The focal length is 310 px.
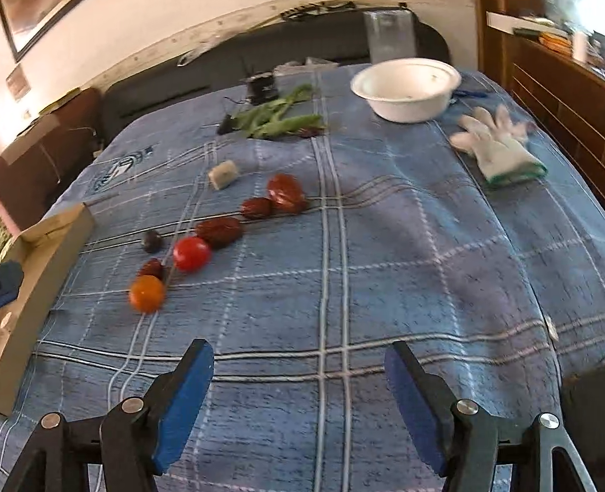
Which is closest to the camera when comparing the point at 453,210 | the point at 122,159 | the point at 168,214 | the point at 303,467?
the point at 303,467

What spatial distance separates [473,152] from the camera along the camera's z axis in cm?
27.7

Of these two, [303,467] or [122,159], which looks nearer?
[303,467]

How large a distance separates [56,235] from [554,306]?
1.999ft

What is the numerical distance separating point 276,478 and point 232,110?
59.0 cm

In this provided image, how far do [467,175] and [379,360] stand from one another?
0.197 meters

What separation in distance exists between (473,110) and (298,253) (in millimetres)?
337

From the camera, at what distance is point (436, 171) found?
268 mm

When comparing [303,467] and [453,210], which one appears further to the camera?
[453,210]

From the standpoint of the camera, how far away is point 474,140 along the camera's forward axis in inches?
10.80

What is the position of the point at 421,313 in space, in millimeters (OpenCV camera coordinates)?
(75, 42, 179)

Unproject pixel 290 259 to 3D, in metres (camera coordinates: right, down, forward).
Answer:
(-0.010, 0.010, 0.240)

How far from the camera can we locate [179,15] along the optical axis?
1215 millimetres

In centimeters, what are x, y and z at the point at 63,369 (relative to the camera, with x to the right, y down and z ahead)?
(-21.9, 10.9, 19.8)

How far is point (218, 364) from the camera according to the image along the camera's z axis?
18.6 centimetres

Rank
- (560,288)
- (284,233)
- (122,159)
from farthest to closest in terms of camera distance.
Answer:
(122,159) → (284,233) → (560,288)

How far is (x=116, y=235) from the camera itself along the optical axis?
0.331m

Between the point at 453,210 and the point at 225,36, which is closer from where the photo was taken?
the point at 453,210

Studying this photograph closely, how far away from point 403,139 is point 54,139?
5.949ft

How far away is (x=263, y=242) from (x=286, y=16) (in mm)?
1386

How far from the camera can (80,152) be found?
138.7cm

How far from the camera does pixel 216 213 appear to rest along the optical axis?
308 mm

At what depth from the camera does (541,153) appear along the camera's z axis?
263 millimetres
